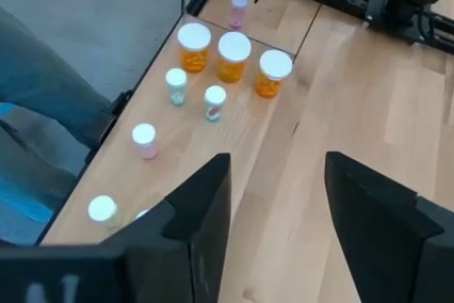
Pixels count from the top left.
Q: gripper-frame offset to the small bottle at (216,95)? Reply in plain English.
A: Measured from the fingertips in the gripper's own frame, the small bottle at (216,95) lies 2.1 inches to the left, 3.3 inches down and 12.9 inches forward.
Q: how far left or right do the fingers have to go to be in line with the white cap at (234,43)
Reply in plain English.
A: Lining my fingers up with the white cap at (234,43) takes a sideways move of 1.3 inches to the left.
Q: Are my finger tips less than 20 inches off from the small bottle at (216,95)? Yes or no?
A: yes
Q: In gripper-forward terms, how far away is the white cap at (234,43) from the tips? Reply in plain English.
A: In the gripper's forward direction, the gap from the tips to the white cap at (234,43) measures 15.1 inches.
